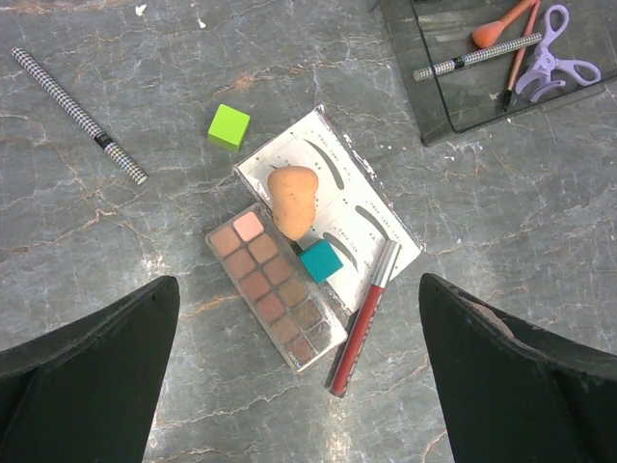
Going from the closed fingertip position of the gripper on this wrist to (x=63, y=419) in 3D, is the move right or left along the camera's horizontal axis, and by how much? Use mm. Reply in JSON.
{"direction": "left", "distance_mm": 42}

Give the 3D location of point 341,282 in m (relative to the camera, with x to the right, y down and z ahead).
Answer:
(0.027, 0.042, 0.343)

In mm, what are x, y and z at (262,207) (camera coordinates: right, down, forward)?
(-36, -19, 328)

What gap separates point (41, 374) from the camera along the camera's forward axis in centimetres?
7.0

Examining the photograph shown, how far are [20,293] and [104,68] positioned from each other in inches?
6.99

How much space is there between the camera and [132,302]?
0.113 meters

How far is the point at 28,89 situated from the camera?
0.990 feet

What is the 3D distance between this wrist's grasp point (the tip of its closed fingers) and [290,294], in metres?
0.183

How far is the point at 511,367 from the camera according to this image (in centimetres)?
8.5

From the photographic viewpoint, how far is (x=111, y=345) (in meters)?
0.095

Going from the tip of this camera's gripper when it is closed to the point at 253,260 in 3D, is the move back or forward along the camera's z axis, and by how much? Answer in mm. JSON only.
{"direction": "forward", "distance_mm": 177}

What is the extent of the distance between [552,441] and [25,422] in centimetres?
8.8

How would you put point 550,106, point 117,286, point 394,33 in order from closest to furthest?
1. point 117,286
2. point 394,33
3. point 550,106

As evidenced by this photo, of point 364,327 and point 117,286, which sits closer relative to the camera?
point 117,286

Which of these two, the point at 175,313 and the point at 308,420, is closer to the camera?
the point at 175,313

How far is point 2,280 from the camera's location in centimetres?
29.0

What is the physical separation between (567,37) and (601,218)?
18.2 cm

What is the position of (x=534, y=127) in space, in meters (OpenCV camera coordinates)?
(0.215, -0.099, 0.397)

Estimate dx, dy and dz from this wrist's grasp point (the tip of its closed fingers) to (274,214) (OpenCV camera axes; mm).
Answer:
(-22, -32, 166)

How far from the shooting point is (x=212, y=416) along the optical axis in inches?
12.39

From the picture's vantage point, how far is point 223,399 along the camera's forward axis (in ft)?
1.041

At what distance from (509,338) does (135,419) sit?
0.311 ft

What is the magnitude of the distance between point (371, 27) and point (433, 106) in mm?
90

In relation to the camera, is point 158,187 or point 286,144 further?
point 286,144

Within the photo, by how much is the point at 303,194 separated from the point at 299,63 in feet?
0.402

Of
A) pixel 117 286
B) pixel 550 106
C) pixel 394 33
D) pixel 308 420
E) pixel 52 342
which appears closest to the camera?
pixel 52 342

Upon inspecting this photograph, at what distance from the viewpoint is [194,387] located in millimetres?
313
